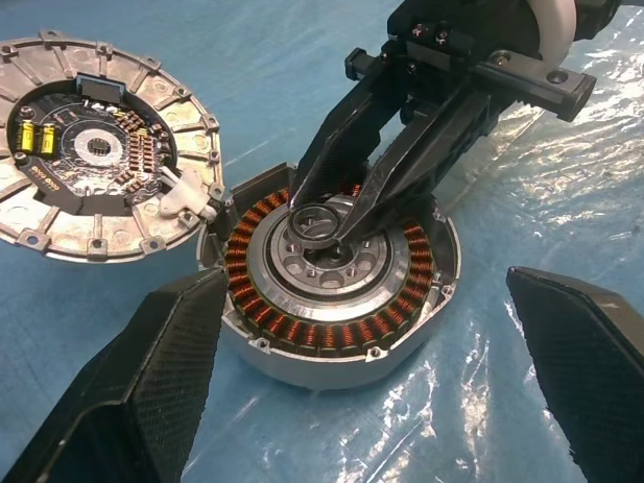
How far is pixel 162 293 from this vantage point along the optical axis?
8.1 cm

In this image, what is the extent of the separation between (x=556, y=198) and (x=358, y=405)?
0.153 metres

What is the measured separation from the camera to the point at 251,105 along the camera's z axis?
0.263 m

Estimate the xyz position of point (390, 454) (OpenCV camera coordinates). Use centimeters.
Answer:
(2.3, 7.1, 13.6)

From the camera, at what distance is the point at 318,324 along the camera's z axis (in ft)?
0.440

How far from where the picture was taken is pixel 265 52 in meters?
0.307

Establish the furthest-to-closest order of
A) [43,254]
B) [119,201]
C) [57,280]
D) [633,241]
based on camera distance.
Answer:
[633,241] → [57,280] → [119,201] → [43,254]

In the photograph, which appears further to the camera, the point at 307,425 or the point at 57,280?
the point at 57,280

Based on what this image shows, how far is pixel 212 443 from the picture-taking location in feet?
0.446

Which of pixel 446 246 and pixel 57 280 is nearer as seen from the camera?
pixel 446 246

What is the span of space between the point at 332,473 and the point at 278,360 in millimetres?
43

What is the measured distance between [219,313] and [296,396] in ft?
0.210

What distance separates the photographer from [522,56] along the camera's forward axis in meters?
0.136

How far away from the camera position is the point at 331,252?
0.149 m

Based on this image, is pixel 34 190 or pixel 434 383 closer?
pixel 34 190

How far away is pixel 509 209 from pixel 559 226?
25mm

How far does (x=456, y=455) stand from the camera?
0.136 m

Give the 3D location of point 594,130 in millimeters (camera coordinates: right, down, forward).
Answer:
(167, -68, 250)

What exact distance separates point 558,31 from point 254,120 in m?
0.166

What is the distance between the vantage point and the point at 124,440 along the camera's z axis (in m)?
0.060

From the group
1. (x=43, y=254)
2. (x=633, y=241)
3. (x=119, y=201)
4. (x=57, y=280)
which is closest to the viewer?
(x=43, y=254)

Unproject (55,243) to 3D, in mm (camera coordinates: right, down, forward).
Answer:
(-80, 1, 122)

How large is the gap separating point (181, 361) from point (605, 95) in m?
0.318
